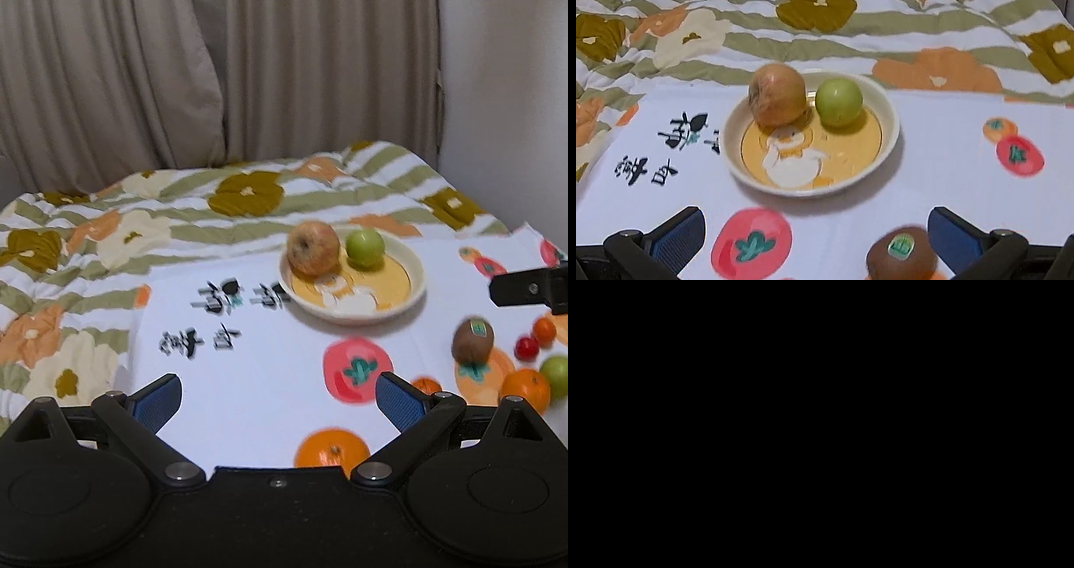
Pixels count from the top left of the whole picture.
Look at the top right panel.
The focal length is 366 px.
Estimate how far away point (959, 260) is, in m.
0.107
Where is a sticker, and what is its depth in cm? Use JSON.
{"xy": [901, 258], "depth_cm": 26.9}
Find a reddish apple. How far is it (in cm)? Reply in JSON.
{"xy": [777, 101], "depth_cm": 40.1}
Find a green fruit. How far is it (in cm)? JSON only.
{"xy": [838, 100], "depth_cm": 40.7}
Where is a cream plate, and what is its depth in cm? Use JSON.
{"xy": [886, 137], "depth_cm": 39.5}
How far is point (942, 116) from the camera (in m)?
0.434
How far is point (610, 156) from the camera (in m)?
0.453
